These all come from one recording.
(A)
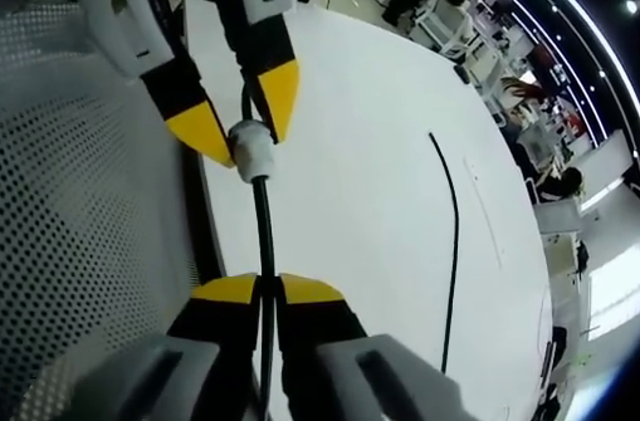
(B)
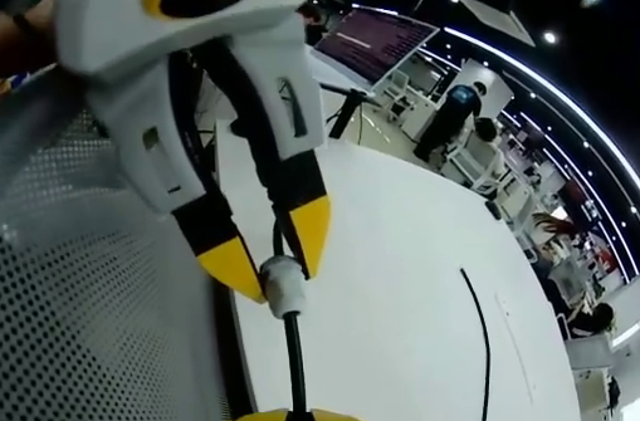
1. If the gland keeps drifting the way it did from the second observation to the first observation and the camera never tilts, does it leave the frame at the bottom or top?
Top
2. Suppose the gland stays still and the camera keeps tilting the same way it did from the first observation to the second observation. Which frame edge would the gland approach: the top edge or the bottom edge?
The bottom edge
